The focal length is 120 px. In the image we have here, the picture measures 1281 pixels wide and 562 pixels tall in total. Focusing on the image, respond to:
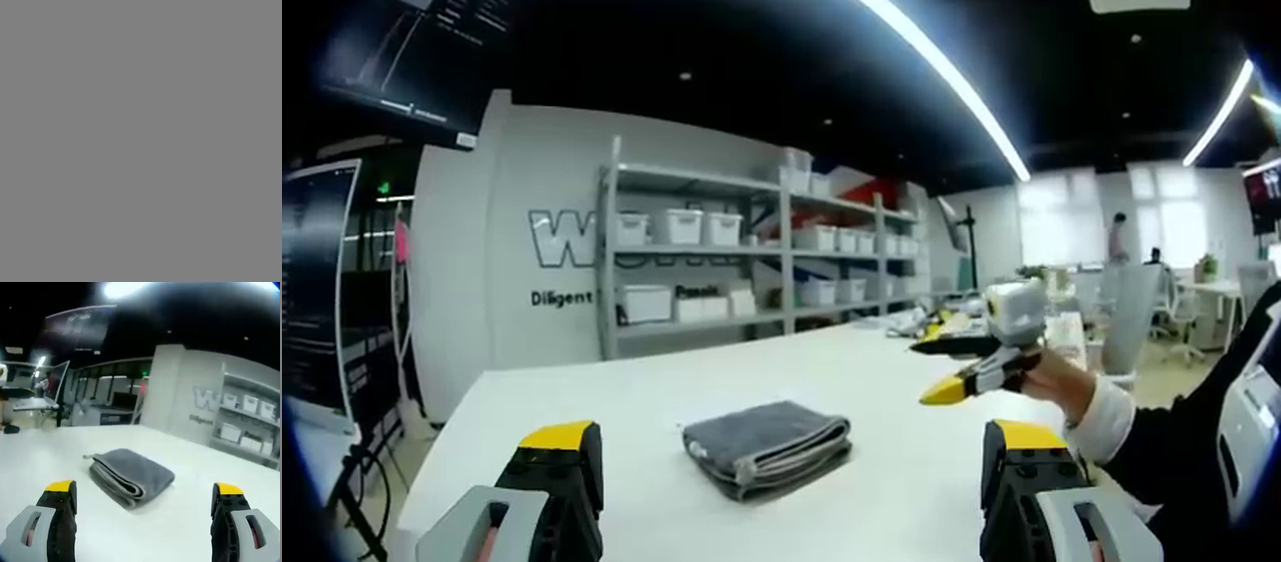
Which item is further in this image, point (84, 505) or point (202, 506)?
point (202, 506)

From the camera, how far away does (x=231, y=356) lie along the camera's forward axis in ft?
6.70

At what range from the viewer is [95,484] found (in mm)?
277

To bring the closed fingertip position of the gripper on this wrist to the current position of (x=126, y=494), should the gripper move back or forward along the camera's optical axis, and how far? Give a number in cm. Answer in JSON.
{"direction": "forward", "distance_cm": 11.0}

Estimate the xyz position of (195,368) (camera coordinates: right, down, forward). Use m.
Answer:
(1.257, -1.235, 2.451)

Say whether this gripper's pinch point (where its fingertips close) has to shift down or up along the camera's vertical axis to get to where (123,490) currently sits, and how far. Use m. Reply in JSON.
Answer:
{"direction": "down", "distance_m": 0.089}

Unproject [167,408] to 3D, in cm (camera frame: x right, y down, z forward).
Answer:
(61.3, -29.9, 274.8)

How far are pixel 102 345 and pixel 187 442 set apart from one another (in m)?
0.88

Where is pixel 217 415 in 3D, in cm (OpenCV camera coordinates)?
(160.4, -15.2, 219.1)

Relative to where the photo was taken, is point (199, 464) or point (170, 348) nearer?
point (199, 464)

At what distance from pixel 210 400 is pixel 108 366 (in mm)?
3986

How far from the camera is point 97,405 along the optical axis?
2.56 metres

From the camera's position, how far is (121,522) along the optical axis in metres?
0.18

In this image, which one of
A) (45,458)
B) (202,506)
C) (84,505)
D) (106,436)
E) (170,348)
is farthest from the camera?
(170,348)

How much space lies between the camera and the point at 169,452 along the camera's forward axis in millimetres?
627

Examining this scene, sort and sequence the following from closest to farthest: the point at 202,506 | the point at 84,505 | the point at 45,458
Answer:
the point at 84,505, the point at 202,506, the point at 45,458

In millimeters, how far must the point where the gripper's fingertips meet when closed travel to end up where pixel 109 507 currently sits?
170

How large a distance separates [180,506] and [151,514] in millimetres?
83

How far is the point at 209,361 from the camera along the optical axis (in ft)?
7.57

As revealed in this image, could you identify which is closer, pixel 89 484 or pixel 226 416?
pixel 89 484

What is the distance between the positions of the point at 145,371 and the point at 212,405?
7.927 feet

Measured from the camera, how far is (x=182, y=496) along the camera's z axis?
28.7 centimetres

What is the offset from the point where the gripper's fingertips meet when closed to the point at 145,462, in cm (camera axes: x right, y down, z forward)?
(0.3, 6.2, 23.2)

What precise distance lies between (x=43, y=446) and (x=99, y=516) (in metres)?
0.38

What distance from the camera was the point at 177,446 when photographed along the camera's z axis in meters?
0.77

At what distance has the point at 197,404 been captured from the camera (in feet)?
7.97

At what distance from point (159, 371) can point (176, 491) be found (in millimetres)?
2902
